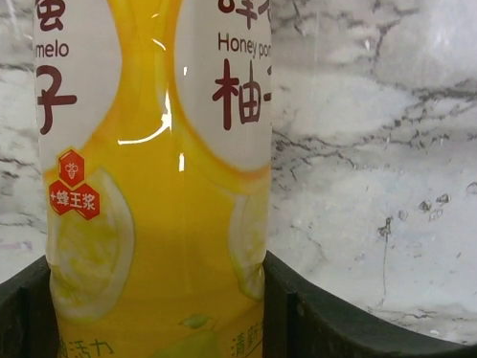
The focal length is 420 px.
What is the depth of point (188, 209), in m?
0.097
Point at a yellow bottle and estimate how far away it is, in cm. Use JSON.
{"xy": [151, 39], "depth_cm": 9.0}
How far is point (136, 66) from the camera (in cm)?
9.1
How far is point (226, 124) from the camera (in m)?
0.098
